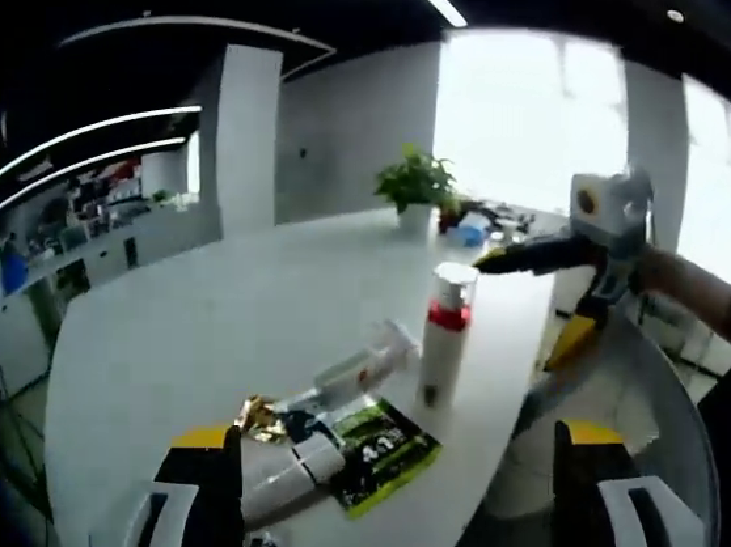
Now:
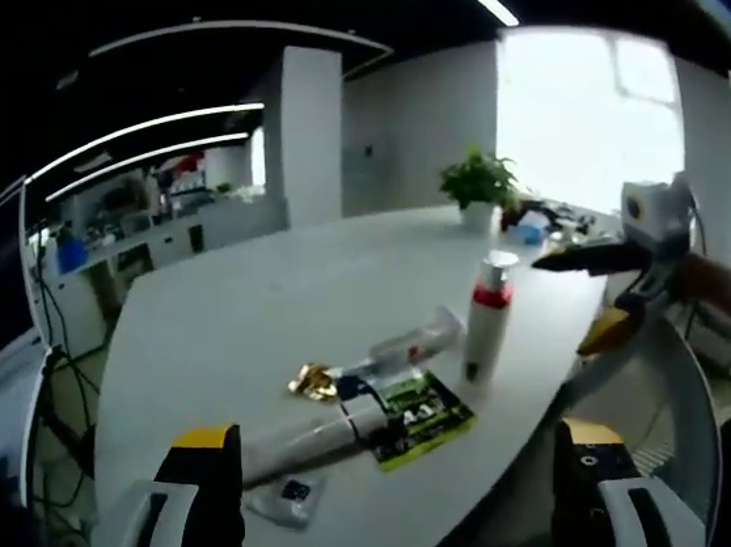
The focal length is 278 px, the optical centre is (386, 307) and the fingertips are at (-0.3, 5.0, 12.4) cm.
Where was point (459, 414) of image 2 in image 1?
[423, 443]
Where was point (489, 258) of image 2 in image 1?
[442, 271]
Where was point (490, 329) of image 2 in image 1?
[448, 350]
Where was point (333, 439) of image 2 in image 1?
[289, 489]
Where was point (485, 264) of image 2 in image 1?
[441, 281]
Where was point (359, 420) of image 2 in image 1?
[314, 464]
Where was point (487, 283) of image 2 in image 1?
[446, 301]
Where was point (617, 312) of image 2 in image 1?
[582, 320]
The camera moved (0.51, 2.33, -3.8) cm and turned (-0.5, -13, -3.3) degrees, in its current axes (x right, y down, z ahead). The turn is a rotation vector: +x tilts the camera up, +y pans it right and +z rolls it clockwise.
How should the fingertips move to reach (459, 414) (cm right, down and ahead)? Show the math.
Same point in image 1: (423, 443)
Lens distortion: too large to triangulate
Depth by eye ≈ 28.5 cm
Right of the camera ≈ 8.0 cm
Down from the camera ≈ 11.9 cm
From the fingertips = (right, down, depth) - fingertips = (8.0, 11.9, 28.5) - (-0.3, 5.0, 12.4) = (8.3, 6.9, 16.1) cm
Would the fingertips close on that exact spot? no
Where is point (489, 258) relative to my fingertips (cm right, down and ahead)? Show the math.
Same point in image 1: (442, 271)
Lens distortion: too large to triangulate
Depth by eye ≈ 26.4 cm
Right of the camera ≈ 10.4 cm
Down from the camera ≈ -4.9 cm
From the fingertips = (right, down, depth) - fingertips = (10.4, -4.9, 26.4) - (-0.3, 5.0, 12.4) = (10.7, -9.9, 14.0) cm
Would the fingertips close on that exact spot? no
